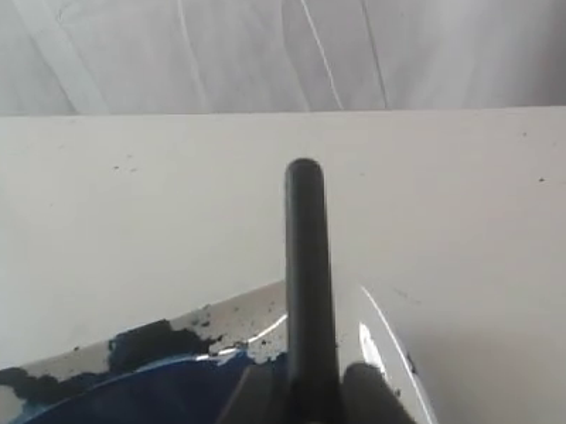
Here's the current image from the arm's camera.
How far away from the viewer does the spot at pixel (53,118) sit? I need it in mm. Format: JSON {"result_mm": 692}
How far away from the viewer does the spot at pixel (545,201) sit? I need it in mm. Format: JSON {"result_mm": 329}
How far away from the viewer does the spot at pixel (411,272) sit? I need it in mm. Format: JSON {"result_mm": 319}
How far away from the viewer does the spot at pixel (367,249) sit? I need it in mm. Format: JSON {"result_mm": 345}
